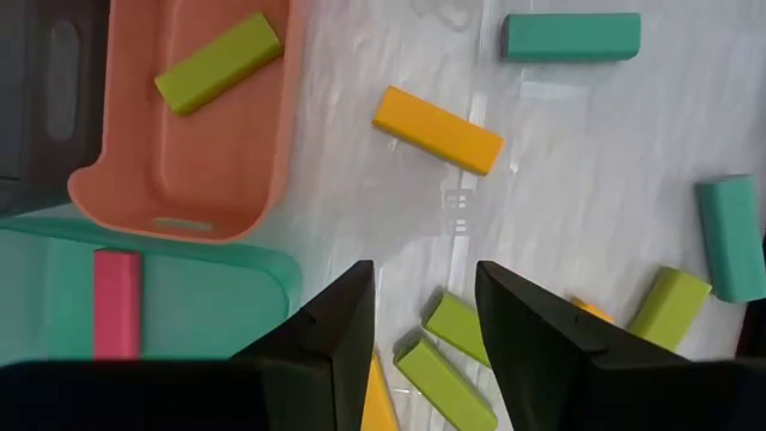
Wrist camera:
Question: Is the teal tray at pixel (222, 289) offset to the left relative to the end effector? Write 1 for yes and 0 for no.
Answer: 1

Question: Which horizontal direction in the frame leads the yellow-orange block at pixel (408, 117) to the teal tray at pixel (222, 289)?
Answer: Left.

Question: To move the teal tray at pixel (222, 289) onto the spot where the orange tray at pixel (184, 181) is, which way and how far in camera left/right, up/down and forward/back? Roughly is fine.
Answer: 2 cm to the left, 7 cm up and 1 cm back.

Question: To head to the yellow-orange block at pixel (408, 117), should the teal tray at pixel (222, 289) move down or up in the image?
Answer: Up.

